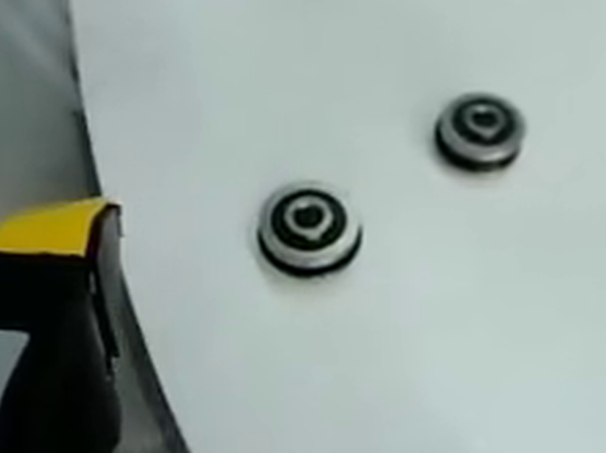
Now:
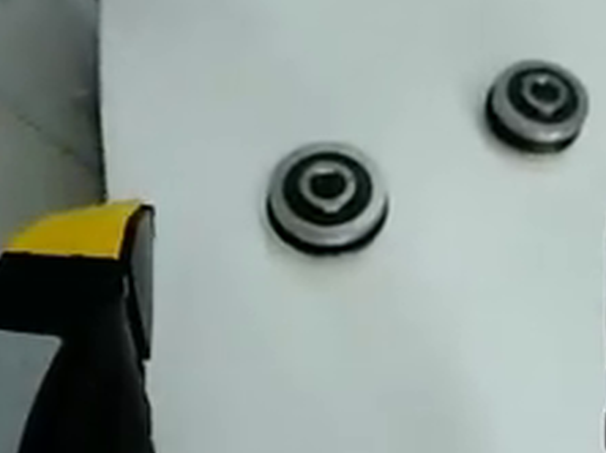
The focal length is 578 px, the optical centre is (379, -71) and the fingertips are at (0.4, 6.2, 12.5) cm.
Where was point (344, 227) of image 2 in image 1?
[325, 251]
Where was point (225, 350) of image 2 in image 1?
[237, 365]
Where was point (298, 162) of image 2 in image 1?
[281, 199]
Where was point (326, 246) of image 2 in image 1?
[312, 269]
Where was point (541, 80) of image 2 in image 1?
[481, 109]
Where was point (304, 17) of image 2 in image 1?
[264, 70]
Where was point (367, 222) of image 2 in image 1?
[344, 246]
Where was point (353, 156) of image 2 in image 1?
[327, 191]
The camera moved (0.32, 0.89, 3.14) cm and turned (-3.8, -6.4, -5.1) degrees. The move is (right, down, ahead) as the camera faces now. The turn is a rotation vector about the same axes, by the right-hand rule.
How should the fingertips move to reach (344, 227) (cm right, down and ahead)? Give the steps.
In image 1: (325, 251)
Lens distortion: too large to triangulate
Depth ≈ 17.4 cm
Right of the camera ≈ -1.2 cm
Down from the camera ≈ 9.9 cm
Offset = (right, down, depth) - fingertips = (-1.2, 9.9, 17.4) - (0.4, 6.2, 12.5) = (-1.6, 3.7, 4.9) cm
Between the fingers? no
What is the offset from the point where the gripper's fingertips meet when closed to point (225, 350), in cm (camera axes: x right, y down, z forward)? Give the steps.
In image 1: (237, 365)
Lens distortion: too large to triangulate
Depth ≈ 14.6 cm
Right of the camera ≈ -5.0 cm
Down from the camera ≈ 13.6 cm
Offset = (right, down, depth) - fingertips = (-5.0, 13.6, 14.6) - (0.4, 6.2, 12.5) = (-5.4, 7.4, 2.1) cm
Between the fingers? no
